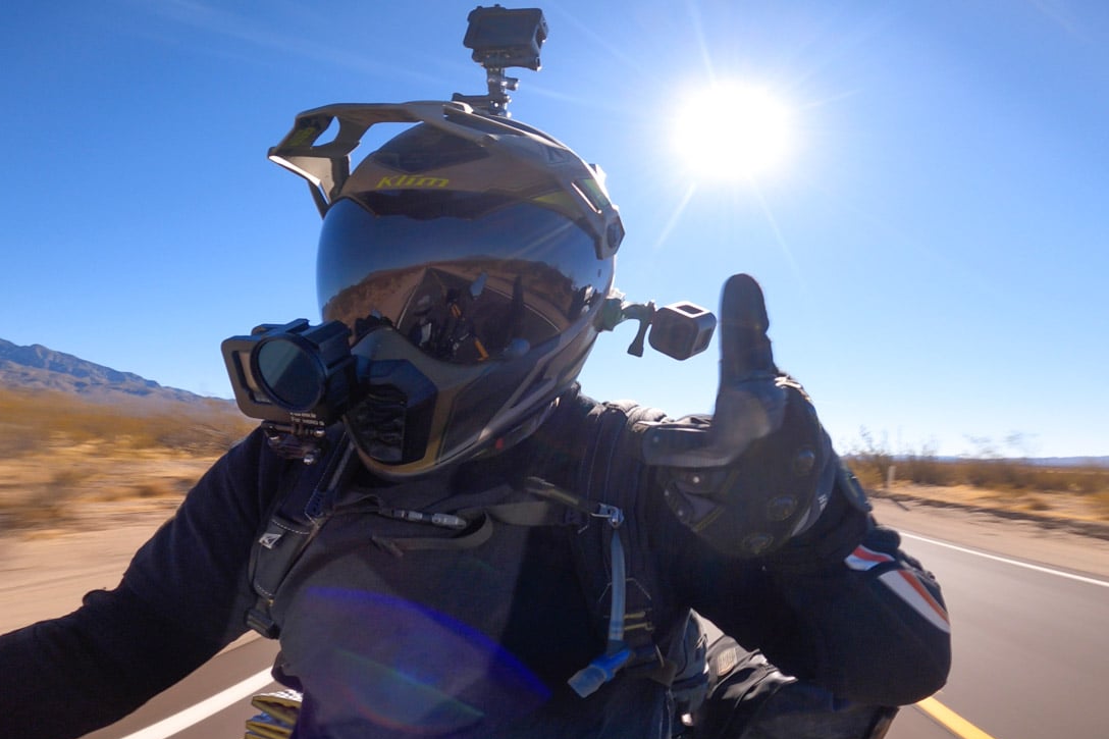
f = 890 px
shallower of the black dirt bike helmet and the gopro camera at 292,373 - The gopro camera
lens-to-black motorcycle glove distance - 54.9 cm
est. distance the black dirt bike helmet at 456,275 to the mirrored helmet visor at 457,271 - 0.3 cm
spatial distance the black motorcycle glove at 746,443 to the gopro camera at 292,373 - 29.9 cm
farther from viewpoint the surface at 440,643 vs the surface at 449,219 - The surface at 449,219
